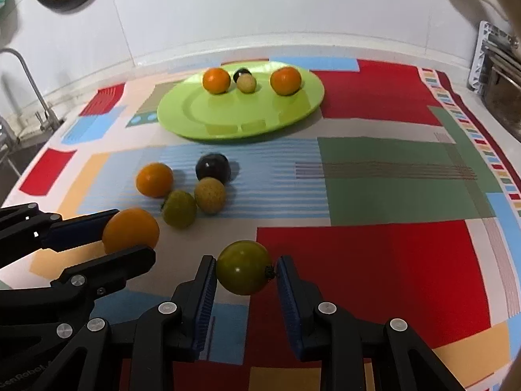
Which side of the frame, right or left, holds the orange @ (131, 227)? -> Left.
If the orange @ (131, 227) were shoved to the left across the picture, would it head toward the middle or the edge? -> The edge.
